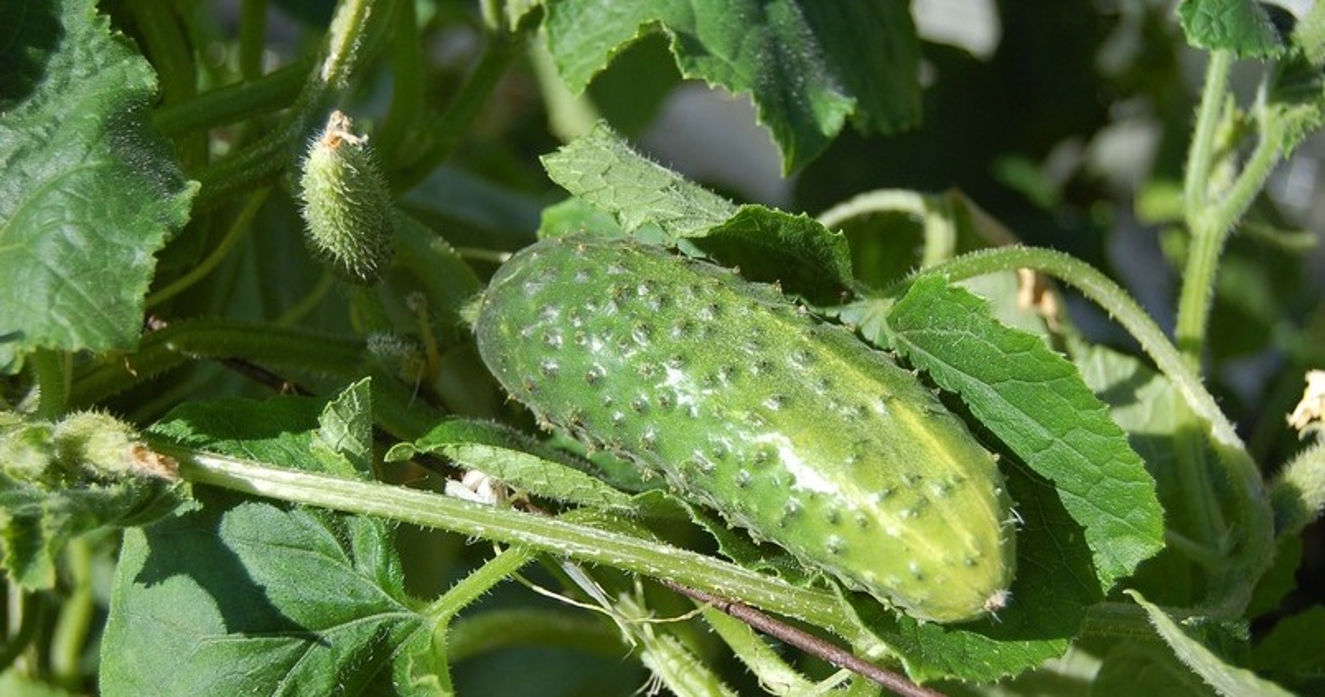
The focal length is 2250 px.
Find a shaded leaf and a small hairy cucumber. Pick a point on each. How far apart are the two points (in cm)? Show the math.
Shaded leaf: pixel (691, 219), depth: about 40.4 cm
Small hairy cucumber: pixel (757, 416), depth: about 37.0 cm
Difference in the image plane: about 3.6 cm
Depth difference = 40.4 - 37.0 = 3.4 cm
Total distance = sqrt(difference in the image plane^2 + depth difference^2) = sqrt(3.6^2 + 3.4^2) = 5.0 cm
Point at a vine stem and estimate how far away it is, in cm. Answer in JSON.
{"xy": [510, 531], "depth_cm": 38.4}
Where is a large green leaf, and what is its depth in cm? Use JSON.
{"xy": [1035, 416], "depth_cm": 38.8}
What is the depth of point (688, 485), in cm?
37.9
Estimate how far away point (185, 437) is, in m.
0.395
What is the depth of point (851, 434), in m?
0.364
